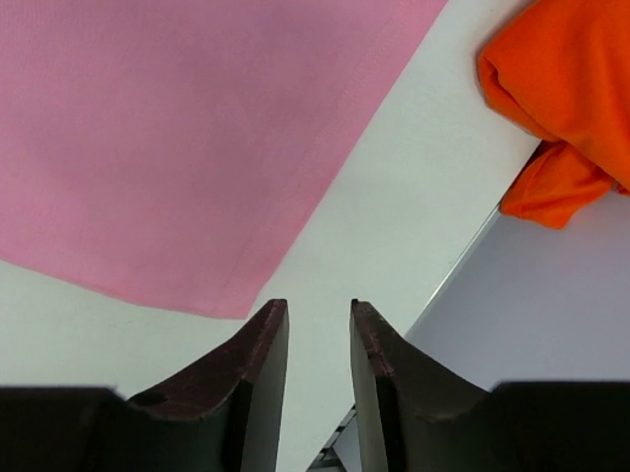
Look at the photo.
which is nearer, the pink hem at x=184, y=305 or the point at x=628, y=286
The pink hem at x=184, y=305.
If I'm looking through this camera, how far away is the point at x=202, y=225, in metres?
0.23 metres.
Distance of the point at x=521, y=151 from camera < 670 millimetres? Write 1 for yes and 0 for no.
1
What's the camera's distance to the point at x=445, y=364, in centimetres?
40 centimetres.
